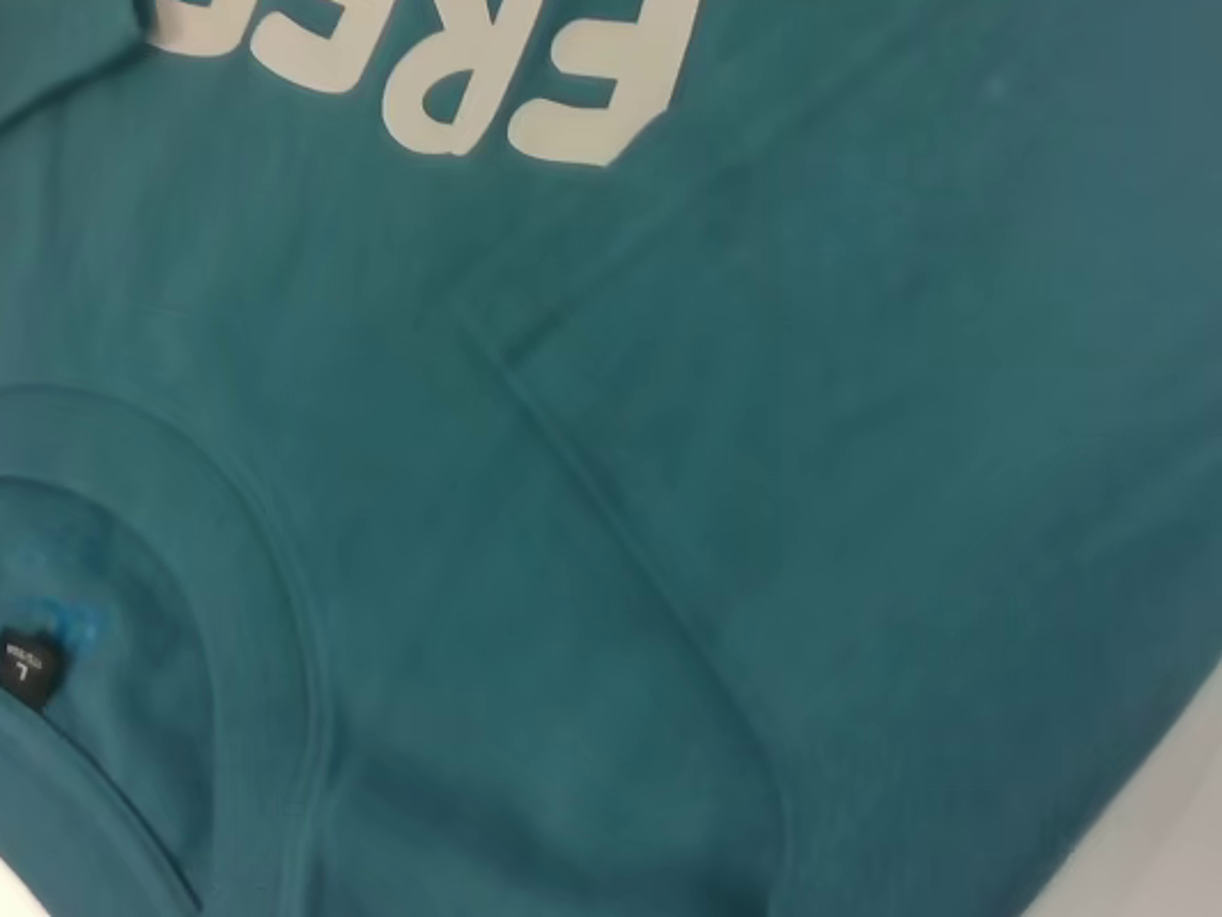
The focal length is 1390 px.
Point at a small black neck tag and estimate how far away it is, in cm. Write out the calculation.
Pixel: (31, 663)
Endpoints: (21, 699), (34, 636)
Apparent span = √((34 − 21)² + (699 − 636)²) = 64 px
Real span ≈ 1.4 cm
Distance from the camera = focal length × real span / apparent span = 1390 × 1.4 / 64 = 30.4 cm
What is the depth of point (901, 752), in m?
0.238
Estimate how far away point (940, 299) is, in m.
0.257
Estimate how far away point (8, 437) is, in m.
0.343
